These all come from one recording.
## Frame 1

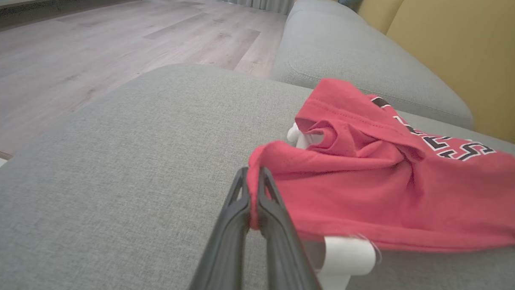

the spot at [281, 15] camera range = 304.0 centimeters
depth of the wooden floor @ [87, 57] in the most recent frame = 111.7 centimeters
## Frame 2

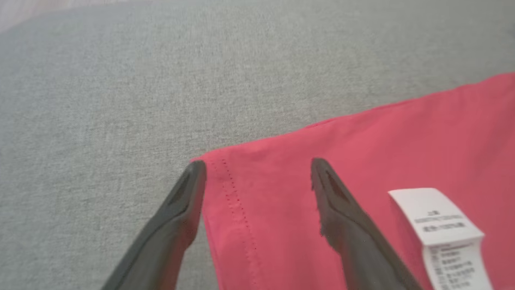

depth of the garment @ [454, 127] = 15.6 centimeters
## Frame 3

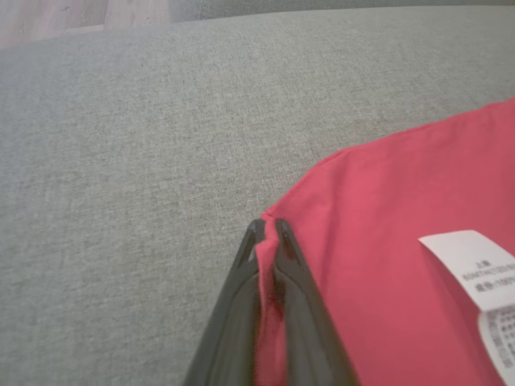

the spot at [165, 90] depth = 15.5 centimeters
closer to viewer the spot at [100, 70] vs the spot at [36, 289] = the spot at [36, 289]
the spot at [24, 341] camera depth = 8.9 centimeters
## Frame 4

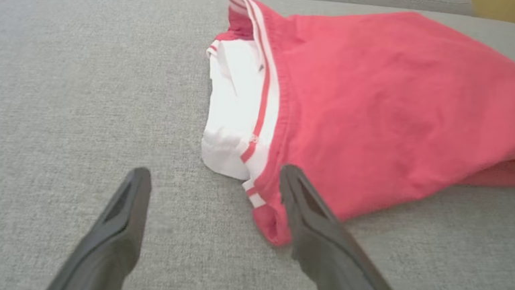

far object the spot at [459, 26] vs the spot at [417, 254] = the spot at [459, 26]
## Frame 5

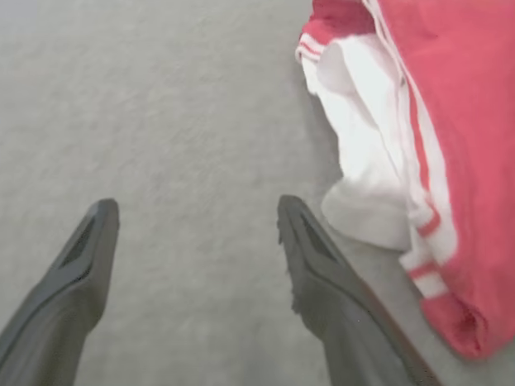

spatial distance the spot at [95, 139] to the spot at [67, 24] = 10.9 centimeters
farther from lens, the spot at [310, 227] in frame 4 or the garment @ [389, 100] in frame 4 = the garment @ [389, 100] in frame 4
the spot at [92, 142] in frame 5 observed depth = 16.7 centimeters
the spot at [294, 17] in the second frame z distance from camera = 22.5 centimeters
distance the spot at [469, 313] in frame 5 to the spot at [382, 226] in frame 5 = 3.8 centimeters
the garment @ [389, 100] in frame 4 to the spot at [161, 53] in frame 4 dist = 16.7 centimeters
